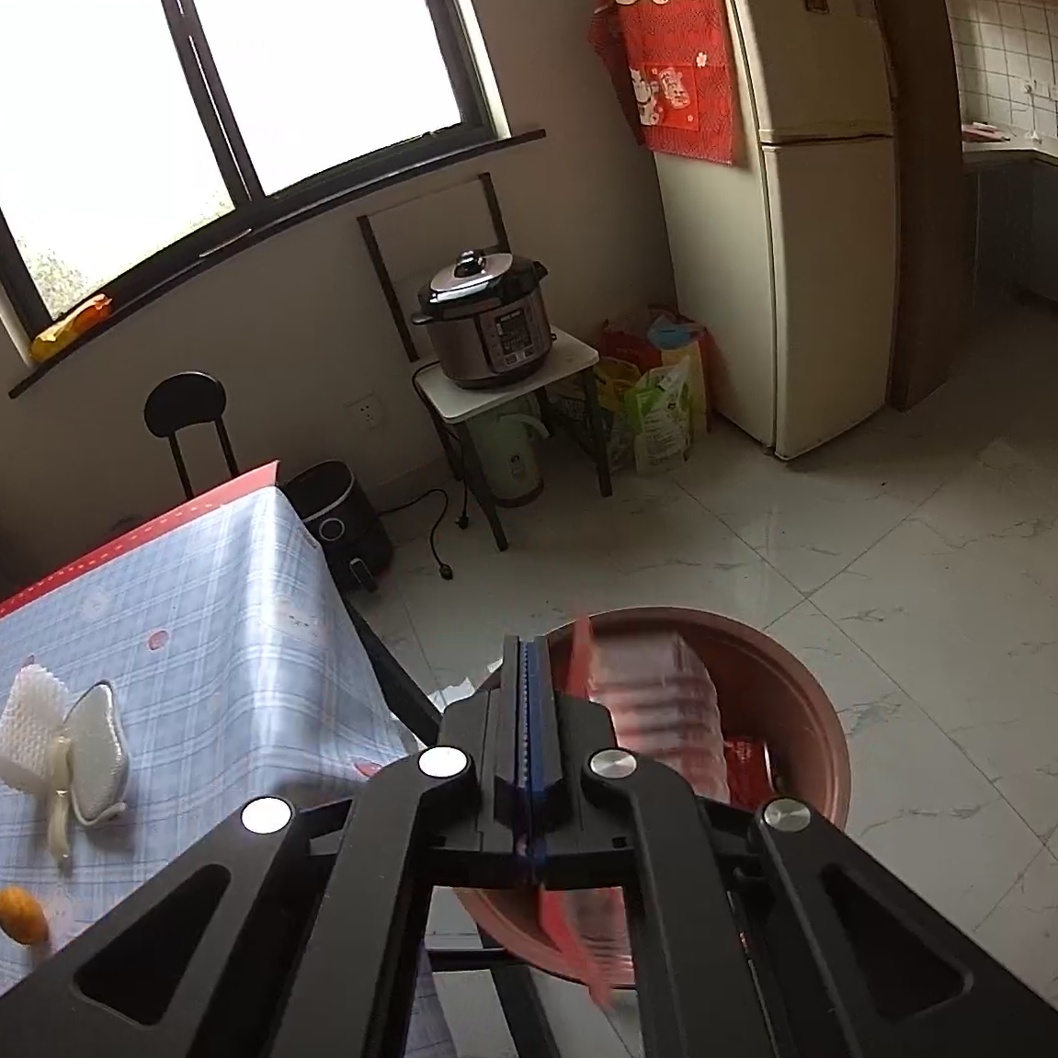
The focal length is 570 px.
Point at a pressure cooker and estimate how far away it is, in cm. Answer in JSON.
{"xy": [489, 322], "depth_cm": 112.0}
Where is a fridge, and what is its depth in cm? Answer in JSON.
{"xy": [806, 216], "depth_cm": 100.1}
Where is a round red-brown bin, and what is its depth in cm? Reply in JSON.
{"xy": [824, 722], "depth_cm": 29.2}
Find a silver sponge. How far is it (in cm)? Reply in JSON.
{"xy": [98, 749], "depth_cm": 34.1}
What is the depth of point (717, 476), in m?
1.478
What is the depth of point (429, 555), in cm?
153.5
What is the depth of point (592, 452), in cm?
152.4
